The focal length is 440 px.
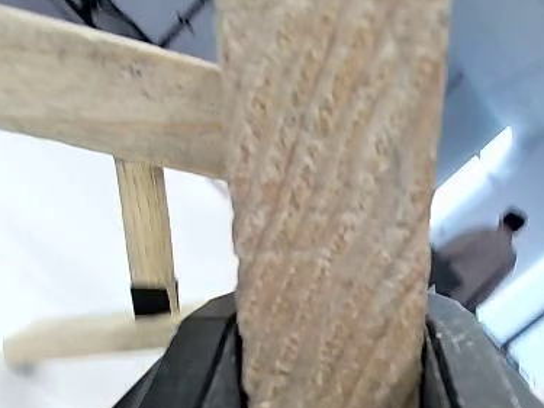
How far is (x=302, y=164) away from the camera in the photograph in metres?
0.07

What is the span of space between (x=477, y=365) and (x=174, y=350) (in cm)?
4.5

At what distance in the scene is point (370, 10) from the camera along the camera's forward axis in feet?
0.22

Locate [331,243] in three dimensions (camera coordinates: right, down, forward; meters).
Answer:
(0.009, 0.006, 0.065)

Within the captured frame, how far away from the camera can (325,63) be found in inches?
2.66

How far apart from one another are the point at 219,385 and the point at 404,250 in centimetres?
3.3

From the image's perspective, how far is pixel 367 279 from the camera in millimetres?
64

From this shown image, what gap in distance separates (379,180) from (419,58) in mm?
18

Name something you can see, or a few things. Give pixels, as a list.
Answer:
- legs (41, 71)
- thin crossbar (148, 233)

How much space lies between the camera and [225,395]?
0.203 feet

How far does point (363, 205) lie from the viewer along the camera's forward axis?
2.56 inches

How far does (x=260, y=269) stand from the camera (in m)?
0.07

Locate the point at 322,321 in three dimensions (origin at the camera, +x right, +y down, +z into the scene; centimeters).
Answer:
(0.8, 1.8, 6.5)

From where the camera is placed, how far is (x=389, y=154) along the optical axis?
0.07m
